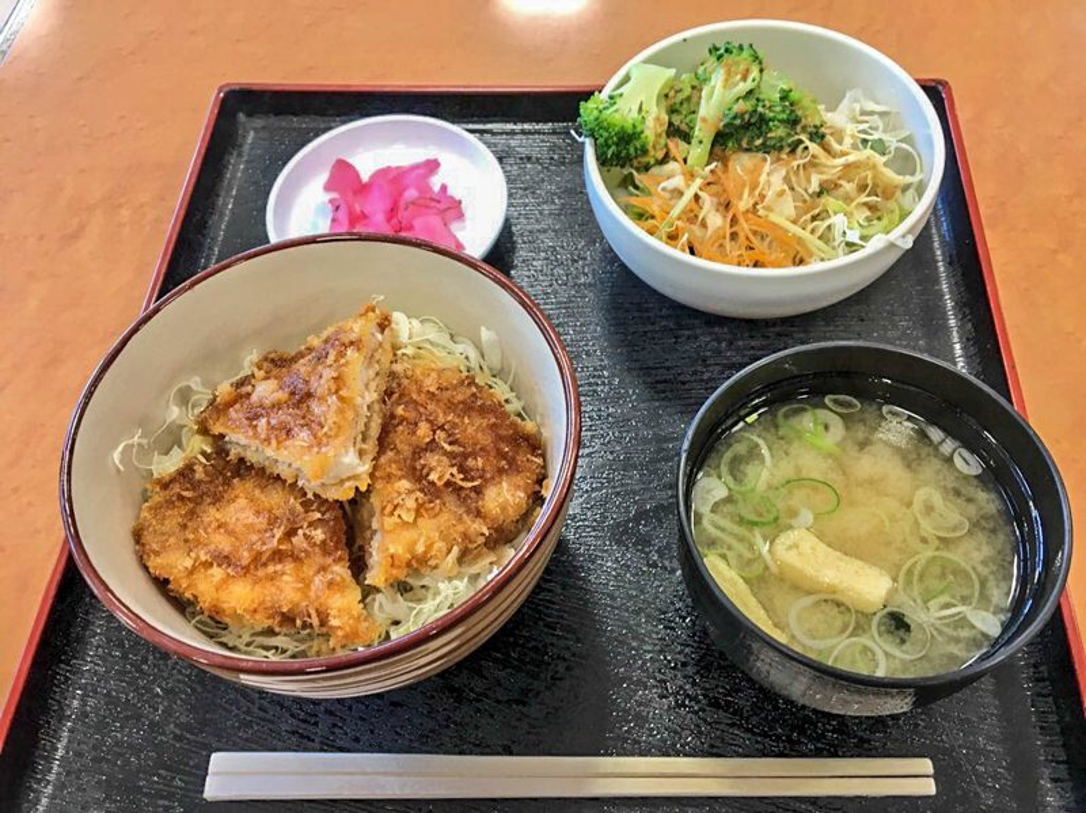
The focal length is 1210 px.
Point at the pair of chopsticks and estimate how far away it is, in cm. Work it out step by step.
Pixel: (557, 779)
Edges: (209, 774), (931, 779)
Span in the image = √((931 - 209)² + (779 - 774)²) = 722 px
Actual span ≈ 19.8 cm
Distance from the camera = focal length × actual span / span in the image = 1210 × 19.8 / 722 = 33.2 cm
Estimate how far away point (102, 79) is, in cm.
56.0
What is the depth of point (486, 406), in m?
0.360
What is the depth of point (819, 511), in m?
0.355
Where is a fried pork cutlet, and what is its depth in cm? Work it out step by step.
Pixel: (253, 550)
Edges: (150, 493), (378, 626)
Span in the image = √((378 - 150)² + (626 - 493)²) = 264 px
Actual span ≈ 7.3 cm
Distance from the camera = focal length × actual span / span in the image = 1210 × 7.3 / 264 = 33.5 cm
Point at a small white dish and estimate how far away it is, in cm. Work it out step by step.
Pixel: (384, 151)
Edges: (276, 181), (501, 173)
Span in the image = √((501 - 276)² + (181 - 173)²) = 225 px
Actual span ≈ 8.7 cm
Distance from the camera = focal length × actual span / span in the image = 1210 × 8.7 / 225 = 46.8 cm
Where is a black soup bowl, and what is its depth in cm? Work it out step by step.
Pixel: (944, 413)
Edges: (705, 619), (1028, 426)
Span in the image = √((1028 - 705)² + (619 - 426)²) = 376 px
Actual span ≈ 10.6 cm
Distance from the camera = focal length × actual span / span in the image = 1210 × 10.6 / 376 = 34.1 cm
